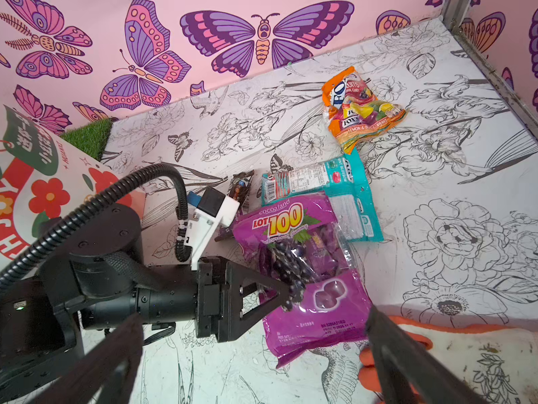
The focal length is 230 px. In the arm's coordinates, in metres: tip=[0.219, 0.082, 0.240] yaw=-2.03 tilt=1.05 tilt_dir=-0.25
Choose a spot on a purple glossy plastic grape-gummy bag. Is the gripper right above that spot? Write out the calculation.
Purple glossy plastic grape-gummy bag: pixel (290, 232)
Where the gripper would land: (313, 340)
Offset right in the picture ≈ -0.008 m
Offset up in the picture ≈ 0.101 m
Picture right, in the arm's axes = (cos(yaw), sin(yaw)) = (cos(-2.03), sin(-2.03)) = (-0.443, -0.896)
Picture up, in the arm's axes = (-sin(yaw), cos(yaw)) = (0.896, -0.443)
Move = offset right · picture right + offset up · picture up = -0.008 · (-0.443, -0.896) + 0.101 · (0.896, -0.443) = (0.094, -0.038) m
New position = tip + move = (0.219, 0.082) + (0.094, -0.038) = (0.313, 0.044) m
Length of the move = √(0.094² + (-0.038)²) = 0.101 m
Lined up (within 0.02 m)? 0.101 ≥ 0.02, so no
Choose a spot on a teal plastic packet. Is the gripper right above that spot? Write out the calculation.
Teal plastic packet: pixel (337, 175)
Where the gripper would land: (313, 340)
Offset right in the picture ≈ 0.059 m
Offset up in the picture ≈ 0.198 m
Picture right, in the arm's axes = (cos(yaw), sin(yaw)) = (cos(-2.03), sin(-2.03)) = (-0.443, -0.896)
Picture up, in the arm's axes = (-sin(yaw), cos(yaw)) = (0.896, -0.443)
Move = offset right · picture right + offset up · picture up = 0.059 · (-0.443, -0.896) + 0.198 · (0.896, -0.443) = (0.151, -0.141) m
New position = tip + move = (0.219, 0.082) + (0.151, -0.141) = (0.370, -0.059) m
Length of the move = √(0.151² + (-0.141)²) = 0.207 m
Lined up (within 0.02 m)? 0.207 ≥ 0.02, so no
